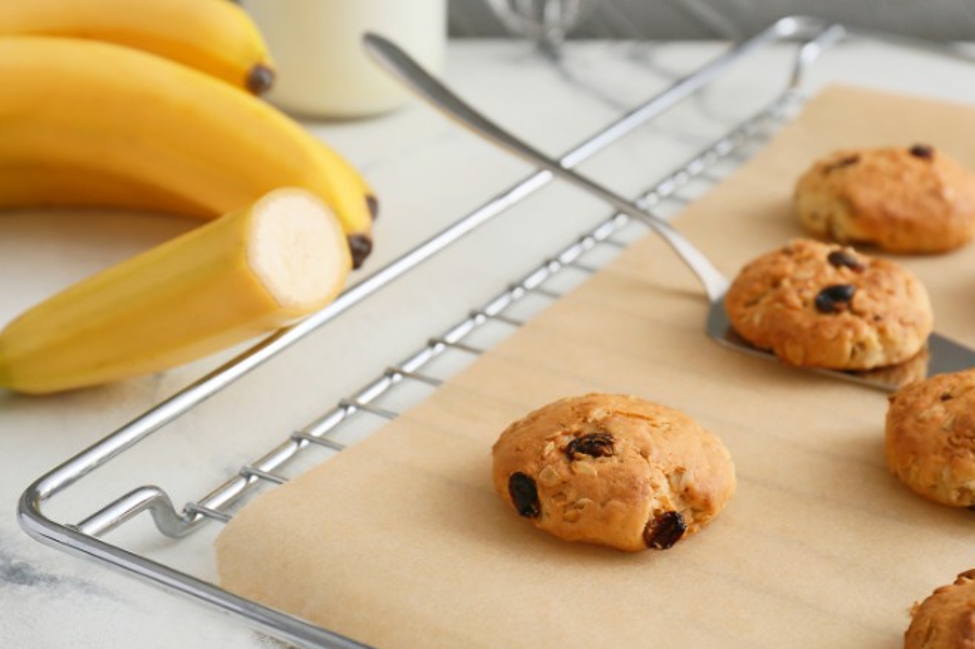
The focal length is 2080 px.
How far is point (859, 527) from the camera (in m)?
0.527
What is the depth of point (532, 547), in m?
0.510
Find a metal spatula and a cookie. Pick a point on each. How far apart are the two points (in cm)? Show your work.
Metal spatula: at (682, 244), depth ≈ 64.7 cm
Cookie: at (612, 471), depth ≈ 51.2 cm
Offset across the image ≈ 6.7 cm
Depth offset = 64.7 - 51.2 = 13.5 cm
Distance = √(offset across the image² + depth offset²) = √(6.7² + 13.5²) = 15.1 cm
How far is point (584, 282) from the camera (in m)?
0.644
